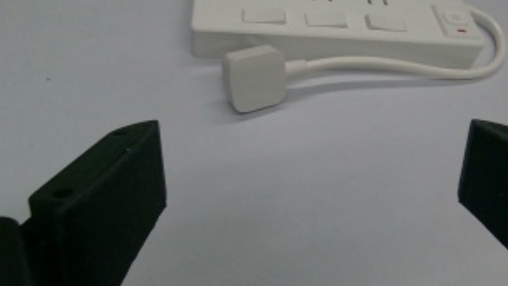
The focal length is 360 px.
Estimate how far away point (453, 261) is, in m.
0.195
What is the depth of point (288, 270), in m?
0.182
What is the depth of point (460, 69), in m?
0.278
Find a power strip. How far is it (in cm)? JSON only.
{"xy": [321, 12], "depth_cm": 26.1}
